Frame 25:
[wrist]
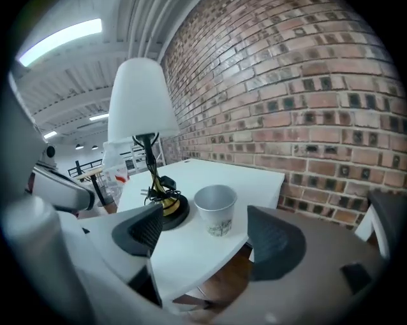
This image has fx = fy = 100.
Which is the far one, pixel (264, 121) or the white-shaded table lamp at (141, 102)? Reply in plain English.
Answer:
Of pixel (264, 121) and the white-shaded table lamp at (141, 102), the one with the larger depth is pixel (264, 121).
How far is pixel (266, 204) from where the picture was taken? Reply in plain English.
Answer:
From the lens, pixel (266, 204) is about 218 mm away.
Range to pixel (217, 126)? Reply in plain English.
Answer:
The distance from the camera to pixel (217, 126) is 592 mm.
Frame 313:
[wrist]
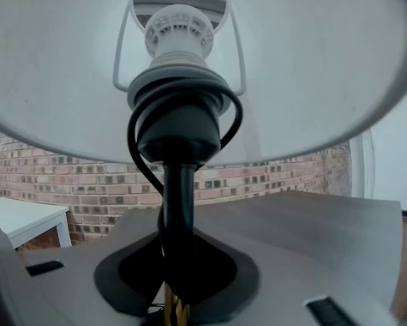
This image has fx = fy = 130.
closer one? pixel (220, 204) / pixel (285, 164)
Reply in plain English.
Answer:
Of pixel (220, 204) and pixel (285, 164), nearest the camera position is pixel (220, 204).
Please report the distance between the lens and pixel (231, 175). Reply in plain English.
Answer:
The range from the camera to pixel (231, 175) is 832 mm.
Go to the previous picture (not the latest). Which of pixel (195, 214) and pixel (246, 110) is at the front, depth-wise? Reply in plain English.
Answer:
Looking at pixel (195, 214) and pixel (246, 110), the camera sits closer to pixel (195, 214).
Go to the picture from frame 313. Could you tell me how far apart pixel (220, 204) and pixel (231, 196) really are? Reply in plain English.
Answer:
The vector from pixel (220, 204) to pixel (231, 196) has a length of 114 mm.
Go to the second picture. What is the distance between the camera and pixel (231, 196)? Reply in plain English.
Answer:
Looking through the camera, pixel (231, 196) is about 825 mm away.
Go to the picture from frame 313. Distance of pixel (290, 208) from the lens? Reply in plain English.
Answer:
Pixel (290, 208) is at a depth of 580 mm.
